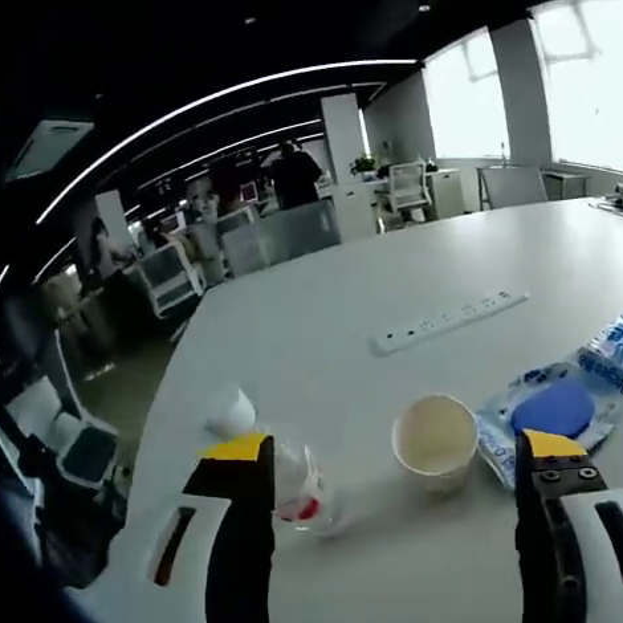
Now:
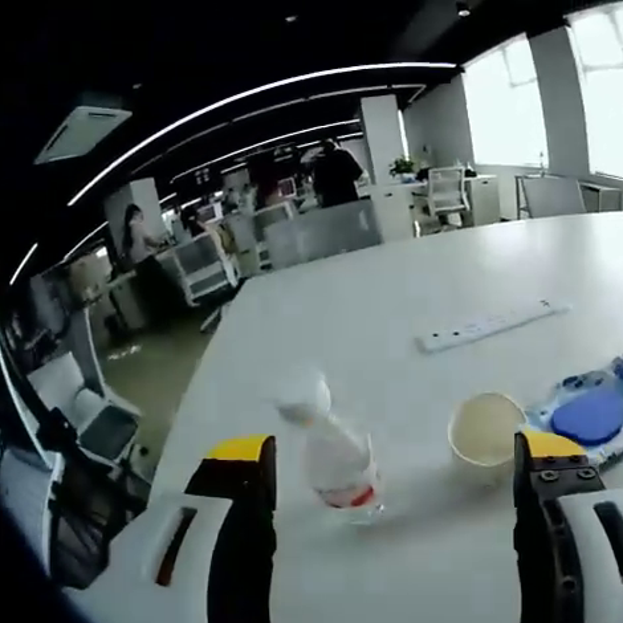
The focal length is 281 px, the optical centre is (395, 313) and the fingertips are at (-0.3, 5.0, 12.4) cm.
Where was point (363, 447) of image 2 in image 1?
[299, 459]
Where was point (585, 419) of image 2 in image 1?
[550, 414]
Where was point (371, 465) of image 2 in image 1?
[311, 477]
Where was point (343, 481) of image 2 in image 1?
[286, 494]
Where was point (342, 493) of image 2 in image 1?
[286, 507]
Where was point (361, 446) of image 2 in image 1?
[296, 458]
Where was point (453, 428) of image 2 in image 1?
[398, 435]
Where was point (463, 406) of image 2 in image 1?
[409, 411]
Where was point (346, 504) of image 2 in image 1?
[295, 517]
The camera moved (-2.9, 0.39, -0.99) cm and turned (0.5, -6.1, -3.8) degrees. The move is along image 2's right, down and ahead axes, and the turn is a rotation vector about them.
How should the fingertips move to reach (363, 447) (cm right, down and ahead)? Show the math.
Same point in image 1: (299, 459)
Lens distortion: too large to triangulate
Depth ≈ 16.6 cm
Right of the camera ≈ -2.0 cm
Down from the camera ≈ 8.7 cm
Offset = (right, down, depth) − fingertips = (-2.0, 8.7, 16.6) − (-0.3, 5.0, 12.4) = (-1.7, 3.7, 4.2) cm
Between the fingers? no
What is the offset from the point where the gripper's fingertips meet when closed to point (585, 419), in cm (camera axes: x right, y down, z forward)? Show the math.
Same point in image 1: (550, 414)
Lens distortion: too large to triangulate
Depth ≈ 24.1 cm
Right of the camera ≈ 20.9 cm
Down from the camera ≈ 11.7 cm
Offset = (right, down, depth) − fingertips = (20.9, 11.7, 24.1) − (-0.3, 5.0, 12.4) = (21.2, 6.7, 11.7) cm
Between the fingers? no
